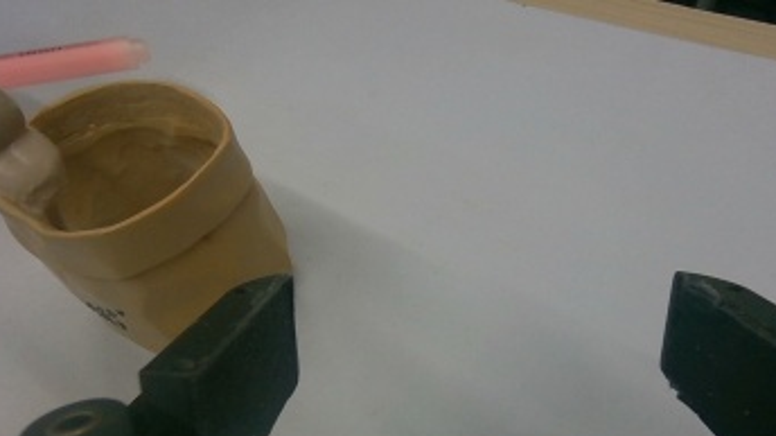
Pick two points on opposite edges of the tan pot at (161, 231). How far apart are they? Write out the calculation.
Physical span ≈ 6.4 cm
Opposite edges: (46, 262), (240, 147)
Apparent span = √((240 - 46)² + (262 - 147)²) = 226 px
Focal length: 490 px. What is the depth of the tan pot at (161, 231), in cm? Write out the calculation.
Depth = focal length × physical span / apparent span = 490 × 6.4 / 226 = 13.9 cm
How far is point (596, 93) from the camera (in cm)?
28.0
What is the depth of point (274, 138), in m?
0.274
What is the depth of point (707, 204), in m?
0.222
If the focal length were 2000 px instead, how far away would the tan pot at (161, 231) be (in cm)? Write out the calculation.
Depth = focal length × physical span / apparent span = 2000 × 6.4 / 226 = 56.6 cm
